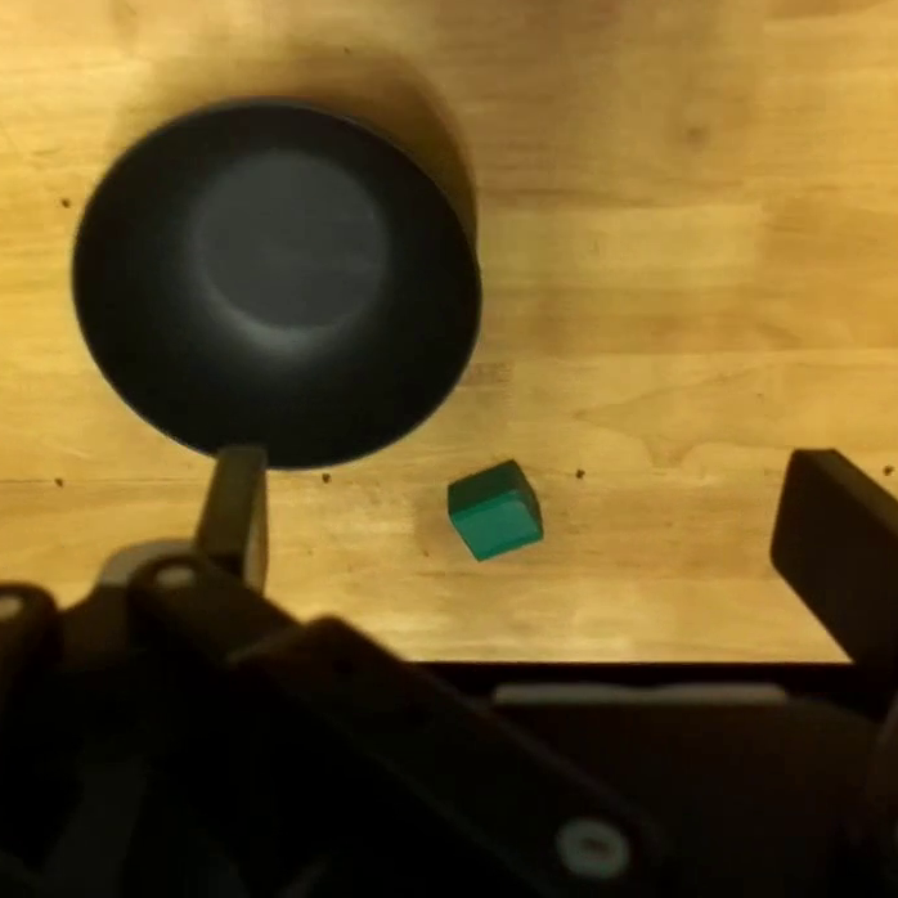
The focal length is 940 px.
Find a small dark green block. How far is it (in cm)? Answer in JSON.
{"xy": [492, 497], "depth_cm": 56.0}
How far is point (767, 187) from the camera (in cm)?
45.7
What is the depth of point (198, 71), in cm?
43.6
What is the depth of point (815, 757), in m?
0.088
